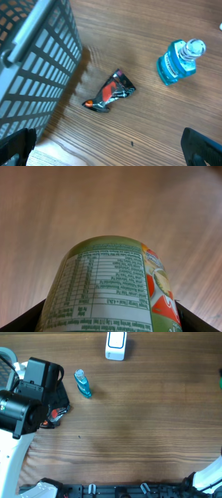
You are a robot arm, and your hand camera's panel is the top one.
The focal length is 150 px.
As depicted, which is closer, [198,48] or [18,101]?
[18,101]

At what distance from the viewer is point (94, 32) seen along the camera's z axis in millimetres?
458

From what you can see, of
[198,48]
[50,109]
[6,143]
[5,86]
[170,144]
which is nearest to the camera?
[6,143]

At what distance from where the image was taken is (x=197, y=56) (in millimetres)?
253

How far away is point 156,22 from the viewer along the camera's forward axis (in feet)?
1.479

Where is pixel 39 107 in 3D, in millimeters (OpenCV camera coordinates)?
(-142, 49, 294)

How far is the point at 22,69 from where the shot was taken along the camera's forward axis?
193 mm

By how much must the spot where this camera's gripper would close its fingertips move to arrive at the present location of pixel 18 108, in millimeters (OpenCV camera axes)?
(-137, 5, 128)

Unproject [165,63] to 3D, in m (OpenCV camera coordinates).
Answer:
(0.127, -0.046, 0.350)

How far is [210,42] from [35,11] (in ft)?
1.496

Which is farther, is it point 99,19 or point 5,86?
point 99,19

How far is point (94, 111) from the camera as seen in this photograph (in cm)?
41.5

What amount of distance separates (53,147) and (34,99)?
0.209 meters

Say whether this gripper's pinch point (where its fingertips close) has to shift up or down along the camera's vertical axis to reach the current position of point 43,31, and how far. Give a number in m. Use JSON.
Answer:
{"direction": "up", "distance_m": 0.103}

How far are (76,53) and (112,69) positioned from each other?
0.402ft

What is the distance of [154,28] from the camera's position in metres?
0.448

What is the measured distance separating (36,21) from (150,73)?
0.330 meters

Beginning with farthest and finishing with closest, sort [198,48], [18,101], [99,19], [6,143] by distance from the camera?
[99,19] → [198,48] → [18,101] → [6,143]

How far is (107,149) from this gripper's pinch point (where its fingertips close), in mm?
333

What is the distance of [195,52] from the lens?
251 mm

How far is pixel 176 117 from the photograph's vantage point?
0.399 metres

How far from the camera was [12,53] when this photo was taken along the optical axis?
0.499 feet

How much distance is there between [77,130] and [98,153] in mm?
83

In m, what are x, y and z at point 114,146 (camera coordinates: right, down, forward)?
(0.009, 0.170, 0.396)

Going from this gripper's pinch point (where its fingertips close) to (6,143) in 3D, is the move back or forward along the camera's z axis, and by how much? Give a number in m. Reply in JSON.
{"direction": "back", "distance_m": 0.023}

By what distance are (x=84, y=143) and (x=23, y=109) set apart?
0.216m

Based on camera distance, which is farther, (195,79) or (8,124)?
(195,79)
